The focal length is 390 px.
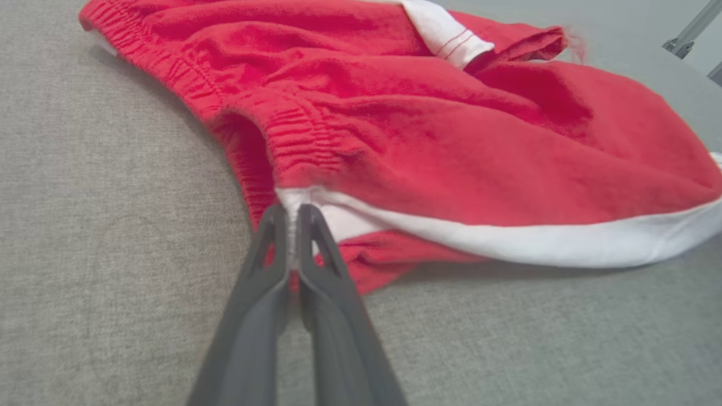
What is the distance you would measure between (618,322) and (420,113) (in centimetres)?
13.1

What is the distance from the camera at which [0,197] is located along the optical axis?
0.121m

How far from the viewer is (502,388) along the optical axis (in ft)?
0.502

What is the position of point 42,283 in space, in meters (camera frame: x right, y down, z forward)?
(-0.101, 0.026, 0.112)

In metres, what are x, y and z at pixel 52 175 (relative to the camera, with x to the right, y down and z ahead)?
(-0.116, -0.010, 0.132)

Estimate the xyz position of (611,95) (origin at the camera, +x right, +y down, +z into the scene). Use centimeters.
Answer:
(13.1, -5.7, 22.4)

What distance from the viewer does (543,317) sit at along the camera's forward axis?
0.176 meters

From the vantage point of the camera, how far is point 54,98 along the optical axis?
15.3cm

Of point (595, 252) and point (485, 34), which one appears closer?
point (595, 252)

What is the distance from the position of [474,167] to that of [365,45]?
0.102 meters

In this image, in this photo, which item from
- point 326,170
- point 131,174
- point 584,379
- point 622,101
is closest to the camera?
point 326,170

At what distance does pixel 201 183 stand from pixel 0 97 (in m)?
0.098

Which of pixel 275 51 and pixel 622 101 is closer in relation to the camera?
pixel 275 51

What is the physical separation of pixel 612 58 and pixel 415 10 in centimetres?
29.4

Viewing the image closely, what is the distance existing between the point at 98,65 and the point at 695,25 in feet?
4.295

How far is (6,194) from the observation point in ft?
0.401

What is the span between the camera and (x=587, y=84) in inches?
8.68

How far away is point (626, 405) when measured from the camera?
16.9cm

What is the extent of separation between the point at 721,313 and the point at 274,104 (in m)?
0.242

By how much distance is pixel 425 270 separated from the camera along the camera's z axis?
0.168 metres

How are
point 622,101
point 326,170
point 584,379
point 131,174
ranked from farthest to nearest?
point 622,101
point 584,379
point 131,174
point 326,170

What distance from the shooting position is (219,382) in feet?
0.191

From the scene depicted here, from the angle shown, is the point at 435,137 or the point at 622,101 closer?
the point at 435,137
